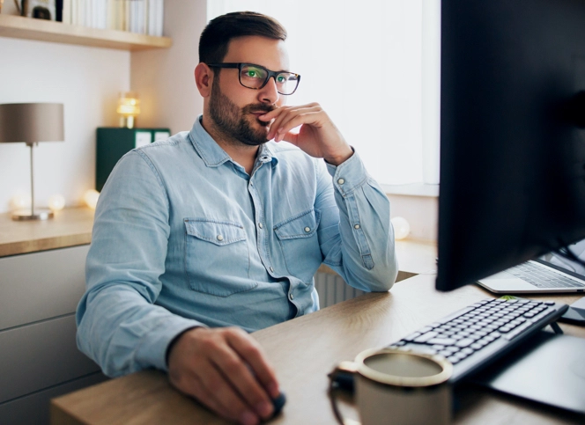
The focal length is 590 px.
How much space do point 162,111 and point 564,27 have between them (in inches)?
97.4

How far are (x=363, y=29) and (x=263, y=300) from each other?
1.38 metres

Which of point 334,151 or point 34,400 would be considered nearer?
point 334,151

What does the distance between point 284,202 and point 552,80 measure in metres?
0.76

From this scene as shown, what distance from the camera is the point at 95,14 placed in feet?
8.73

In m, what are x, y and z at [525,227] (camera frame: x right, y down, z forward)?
(0.30, 0.02, 0.74)

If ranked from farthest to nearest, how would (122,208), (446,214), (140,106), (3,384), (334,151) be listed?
(140,106) → (3,384) → (334,151) → (122,208) → (446,214)

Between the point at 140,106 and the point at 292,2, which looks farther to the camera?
the point at 140,106

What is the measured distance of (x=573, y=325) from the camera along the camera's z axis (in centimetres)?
97

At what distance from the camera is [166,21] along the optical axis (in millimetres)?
2971

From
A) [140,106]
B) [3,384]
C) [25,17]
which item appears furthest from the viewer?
[140,106]

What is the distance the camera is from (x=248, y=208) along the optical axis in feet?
4.46

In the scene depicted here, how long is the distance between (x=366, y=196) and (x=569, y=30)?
584 mm

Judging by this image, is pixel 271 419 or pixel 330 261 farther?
pixel 330 261

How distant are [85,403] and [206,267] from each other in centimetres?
59

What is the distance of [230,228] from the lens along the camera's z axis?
128cm

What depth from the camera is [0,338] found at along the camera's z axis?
6.27ft

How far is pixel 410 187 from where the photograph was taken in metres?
2.26

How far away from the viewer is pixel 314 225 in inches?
56.9

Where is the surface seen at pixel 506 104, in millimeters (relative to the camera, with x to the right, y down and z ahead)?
(247, -125, 677)

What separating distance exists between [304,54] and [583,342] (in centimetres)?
184

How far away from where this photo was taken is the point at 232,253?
1.26m

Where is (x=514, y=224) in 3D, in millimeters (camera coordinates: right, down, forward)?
(272, 15, 719)
